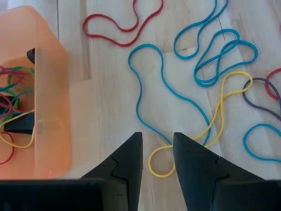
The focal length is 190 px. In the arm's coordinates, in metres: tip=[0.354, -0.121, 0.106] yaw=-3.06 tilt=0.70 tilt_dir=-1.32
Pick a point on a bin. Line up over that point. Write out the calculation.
Bin: at (45, 117)
Where the gripper would land: (164, 155)
Error right in the picture ≈ -0.109 m
Error up in the picture ≈ 0.032 m
Picture right, in the arm's axes = (cos(yaw), sin(yaw)) = (cos(-3.06), sin(-3.06)) = (-0.997, -0.082)
Picture up, in the arm's axes = (-sin(yaw), cos(yaw)) = (0.082, -0.997)
Move = error right × picture right + error up × picture up = -0.109 × (-0.997, -0.082) + 0.032 × (0.082, -0.997) = (0.111, -0.023) m
Target = tip + move = (0.354, -0.121) + (0.111, -0.023) = (0.465, -0.144) m
Distance to move = √(0.111² + (-0.023)²) = 0.113 m
Already lined up (within 0.02 m)? 0.113 ≥ 0.02, so no
